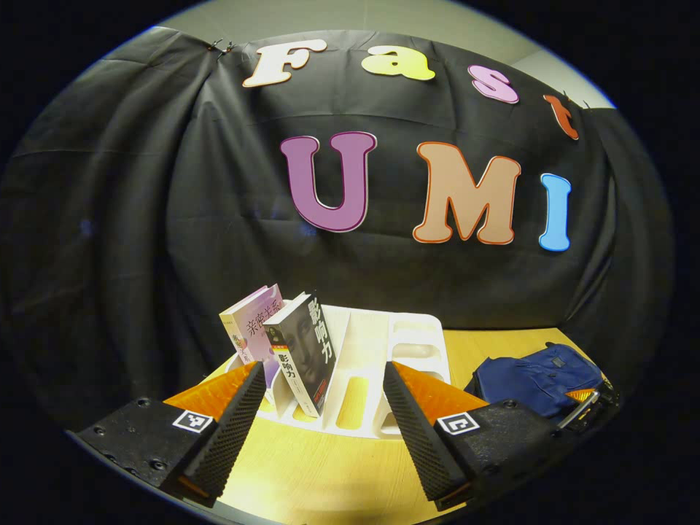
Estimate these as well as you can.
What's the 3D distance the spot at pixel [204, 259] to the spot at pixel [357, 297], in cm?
roughly 48.6 centimeters
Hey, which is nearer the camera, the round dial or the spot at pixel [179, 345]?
not in frame
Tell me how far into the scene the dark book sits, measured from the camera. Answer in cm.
roughly 33.8 centimeters
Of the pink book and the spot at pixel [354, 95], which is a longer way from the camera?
the spot at pixel [354, 95]
